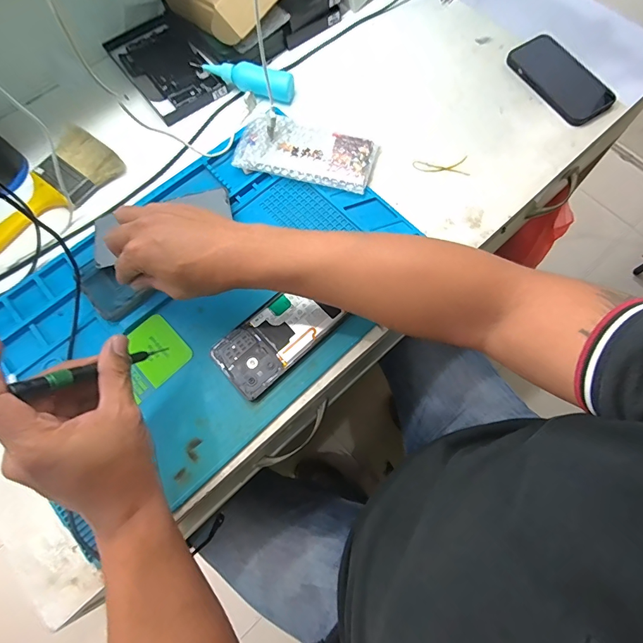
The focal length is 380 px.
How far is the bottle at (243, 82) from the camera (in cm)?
51.7
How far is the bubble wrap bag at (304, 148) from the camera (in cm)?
48.1
